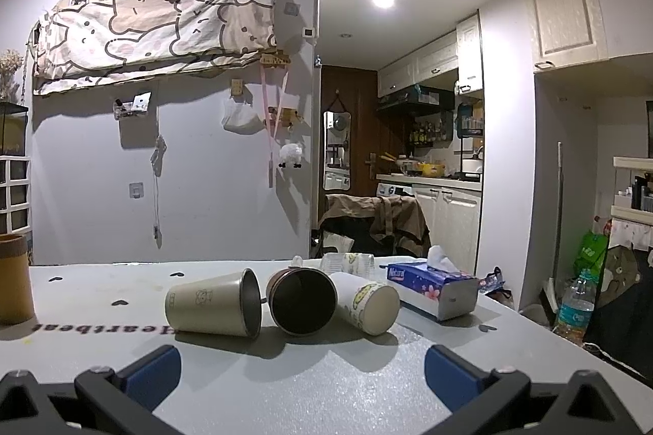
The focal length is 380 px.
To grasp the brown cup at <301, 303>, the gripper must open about 8cm.
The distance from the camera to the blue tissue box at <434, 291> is 47cm.
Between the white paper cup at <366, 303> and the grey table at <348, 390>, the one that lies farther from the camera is the white paper cup.
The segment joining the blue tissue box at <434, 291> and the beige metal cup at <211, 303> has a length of 28cm.
